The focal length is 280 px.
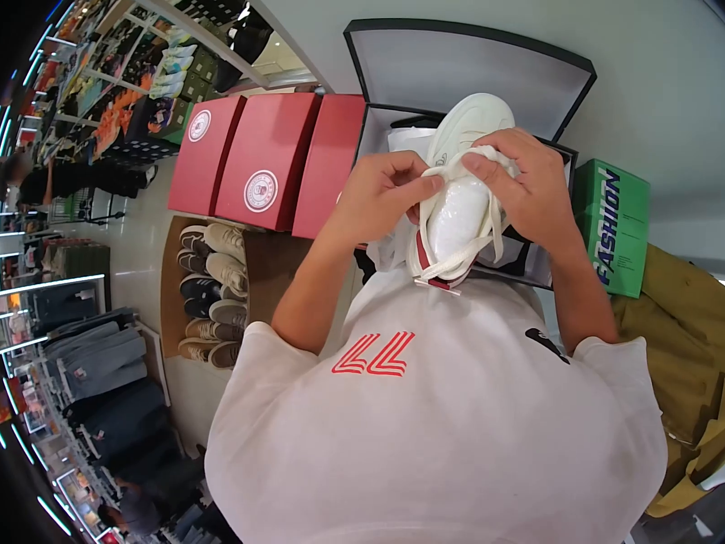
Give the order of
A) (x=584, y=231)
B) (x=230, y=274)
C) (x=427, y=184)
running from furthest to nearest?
(x=230, y=274) → (x=584, y=231) → (x=427, y=184)

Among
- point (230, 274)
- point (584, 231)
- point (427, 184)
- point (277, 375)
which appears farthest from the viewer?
point (230, 274)

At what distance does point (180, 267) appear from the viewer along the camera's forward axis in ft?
3.476

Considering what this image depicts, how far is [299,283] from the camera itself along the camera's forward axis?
0.334m

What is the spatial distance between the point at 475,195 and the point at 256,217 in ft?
1.645

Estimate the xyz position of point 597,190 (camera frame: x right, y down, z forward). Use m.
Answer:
(0.557, -0.201, 0.469)

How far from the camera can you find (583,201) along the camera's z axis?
52.4cm

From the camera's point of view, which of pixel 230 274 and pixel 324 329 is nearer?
pixel 324 329

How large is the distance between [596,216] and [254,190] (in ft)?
2.675

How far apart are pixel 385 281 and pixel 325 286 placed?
16.4cm

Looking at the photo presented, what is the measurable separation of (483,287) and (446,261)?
0.413ft

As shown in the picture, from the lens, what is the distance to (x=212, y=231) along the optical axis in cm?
98.9

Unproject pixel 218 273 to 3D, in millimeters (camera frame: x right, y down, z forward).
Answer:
(-562, 5, 980)

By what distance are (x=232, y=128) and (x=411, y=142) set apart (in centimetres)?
50.4

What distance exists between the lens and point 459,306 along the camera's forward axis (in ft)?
0.974

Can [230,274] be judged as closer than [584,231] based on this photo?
No

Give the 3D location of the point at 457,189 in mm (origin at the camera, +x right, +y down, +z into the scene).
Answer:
(95, -84, 262)

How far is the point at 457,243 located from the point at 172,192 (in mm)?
797

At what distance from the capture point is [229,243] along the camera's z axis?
3.164 feet

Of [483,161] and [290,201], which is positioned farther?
[290,201]

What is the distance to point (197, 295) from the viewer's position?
1.146 metres

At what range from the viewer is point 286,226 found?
0.615 meters

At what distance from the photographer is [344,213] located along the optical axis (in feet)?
0.905
